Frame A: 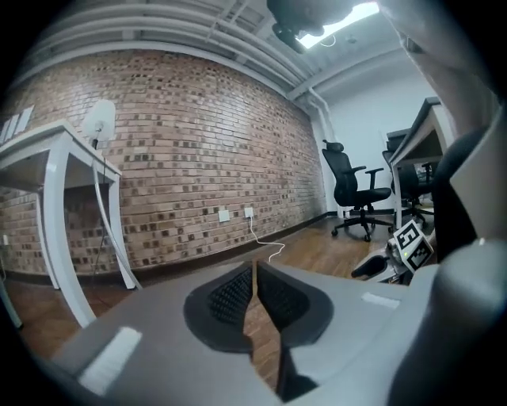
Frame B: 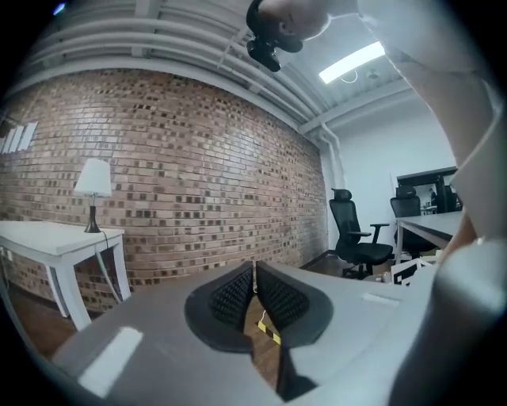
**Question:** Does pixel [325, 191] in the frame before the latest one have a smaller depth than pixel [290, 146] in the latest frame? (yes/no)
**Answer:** No.

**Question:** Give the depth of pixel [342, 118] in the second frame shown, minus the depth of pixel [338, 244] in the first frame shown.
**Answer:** 0.6 m.

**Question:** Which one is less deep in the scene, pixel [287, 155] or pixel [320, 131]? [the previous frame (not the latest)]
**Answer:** Pixel [287, 155].

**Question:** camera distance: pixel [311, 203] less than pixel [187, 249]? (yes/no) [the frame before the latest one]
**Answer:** No.

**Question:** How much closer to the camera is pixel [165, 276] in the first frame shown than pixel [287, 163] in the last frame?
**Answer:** 1.0 m.

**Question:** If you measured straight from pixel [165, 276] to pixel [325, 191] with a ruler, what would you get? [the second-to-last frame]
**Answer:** 2.8 m.

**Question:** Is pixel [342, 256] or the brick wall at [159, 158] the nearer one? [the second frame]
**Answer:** The brick wall at [159, 158].

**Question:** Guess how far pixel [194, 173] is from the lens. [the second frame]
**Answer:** 0.9 m.

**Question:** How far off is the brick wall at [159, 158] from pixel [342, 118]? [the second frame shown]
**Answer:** 2.6 m.

